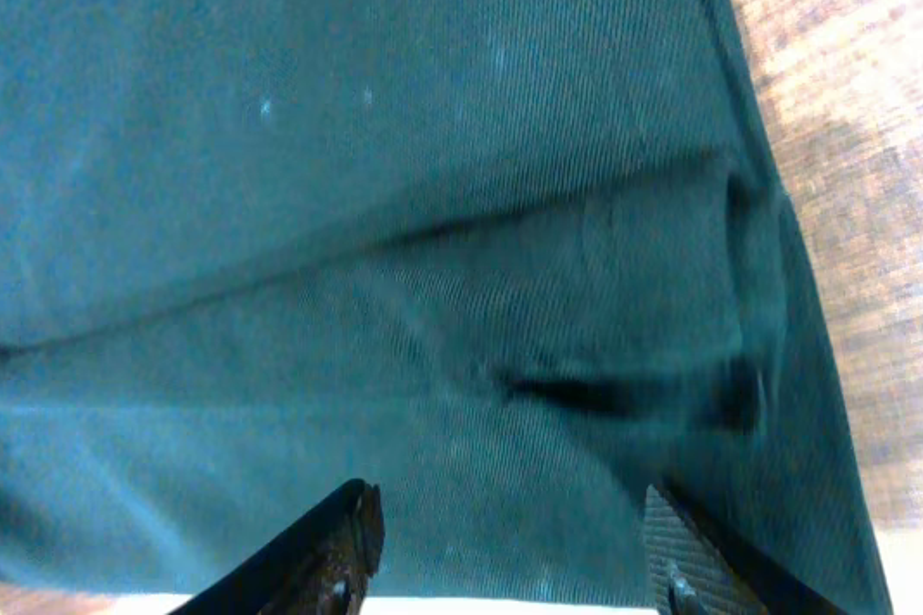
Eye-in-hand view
Relative to the gripper's fingertips, the black cloth at (386, 244) is positioned 2.8 cm left, 3.1 cm up and 4.6 cm forward.
